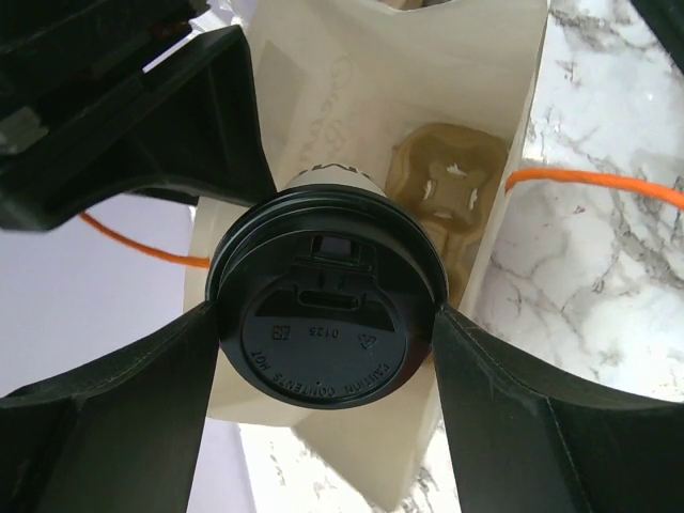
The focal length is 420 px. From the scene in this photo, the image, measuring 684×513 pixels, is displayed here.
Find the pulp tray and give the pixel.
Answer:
(449,176)

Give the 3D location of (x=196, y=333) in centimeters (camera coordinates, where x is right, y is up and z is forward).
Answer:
(-4.3, -2.1, 12.1)

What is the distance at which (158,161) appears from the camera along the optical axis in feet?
0.437

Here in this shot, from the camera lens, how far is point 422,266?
0.457ft

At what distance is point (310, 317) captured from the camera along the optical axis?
0.459 feet

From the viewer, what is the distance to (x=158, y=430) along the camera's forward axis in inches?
3.80

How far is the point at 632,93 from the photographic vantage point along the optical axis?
34.8 centimetres

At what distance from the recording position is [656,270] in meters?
0.334

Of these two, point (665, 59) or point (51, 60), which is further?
point (665, 59)

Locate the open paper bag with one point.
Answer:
[321, 96]

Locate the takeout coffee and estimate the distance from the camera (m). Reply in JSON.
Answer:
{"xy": [326, 342], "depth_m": 0.144}

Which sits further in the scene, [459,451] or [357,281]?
[357,281]

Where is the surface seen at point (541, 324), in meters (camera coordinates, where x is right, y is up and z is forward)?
(0.184, -0.059, 0.391)

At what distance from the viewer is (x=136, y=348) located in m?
0.100

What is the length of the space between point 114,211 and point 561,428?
796 millimetres

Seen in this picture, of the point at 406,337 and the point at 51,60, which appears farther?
the point at 406,337

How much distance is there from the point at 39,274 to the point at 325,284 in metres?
0.629

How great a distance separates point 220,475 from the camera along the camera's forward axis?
0.655 m

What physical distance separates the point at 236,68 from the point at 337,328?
0.350 feet

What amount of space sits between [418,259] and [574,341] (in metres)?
0.305
